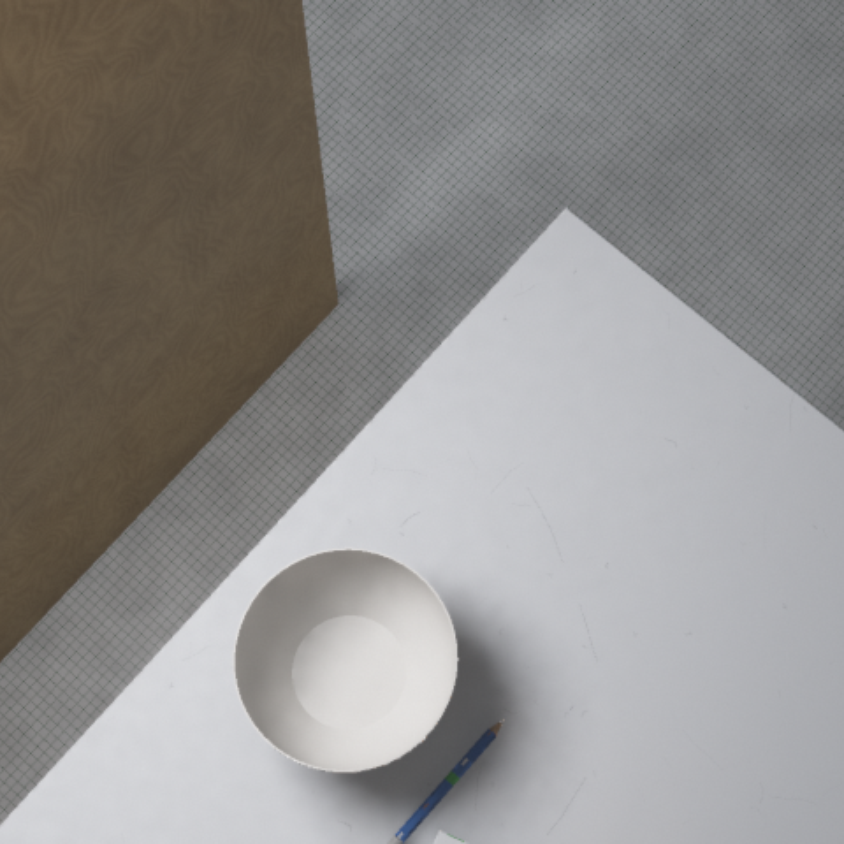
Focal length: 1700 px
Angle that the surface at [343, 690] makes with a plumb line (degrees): 90
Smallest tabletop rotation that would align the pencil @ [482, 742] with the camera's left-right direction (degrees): 48
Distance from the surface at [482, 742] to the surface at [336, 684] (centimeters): 9.8
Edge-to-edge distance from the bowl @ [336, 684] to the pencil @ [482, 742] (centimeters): 4.0
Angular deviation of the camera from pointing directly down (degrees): 16
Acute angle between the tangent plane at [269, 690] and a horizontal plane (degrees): 50
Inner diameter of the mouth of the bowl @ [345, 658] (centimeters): 13.1
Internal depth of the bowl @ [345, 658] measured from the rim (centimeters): 6.4
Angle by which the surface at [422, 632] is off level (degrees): 52
